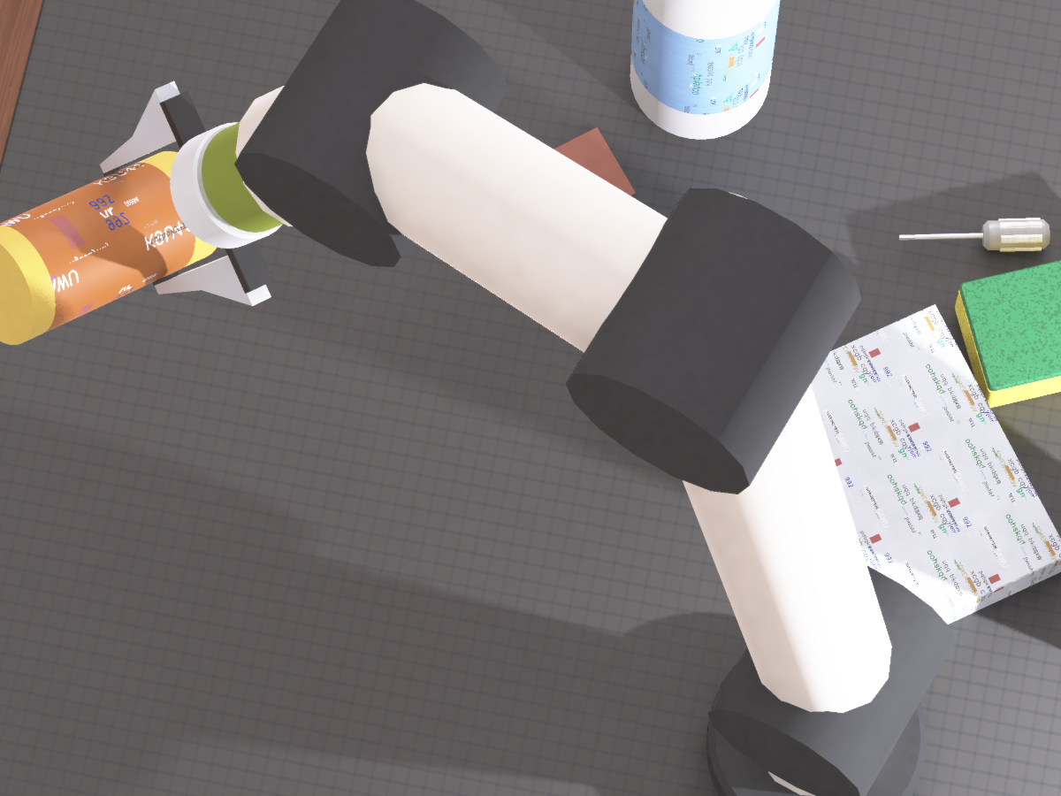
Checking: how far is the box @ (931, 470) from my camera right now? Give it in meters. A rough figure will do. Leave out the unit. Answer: 2.5
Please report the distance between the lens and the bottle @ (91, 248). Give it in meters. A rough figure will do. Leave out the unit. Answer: 2.3
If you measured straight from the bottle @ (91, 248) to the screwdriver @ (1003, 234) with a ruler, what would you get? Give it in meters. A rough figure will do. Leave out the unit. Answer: 0.6
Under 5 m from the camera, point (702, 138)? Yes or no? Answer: yes
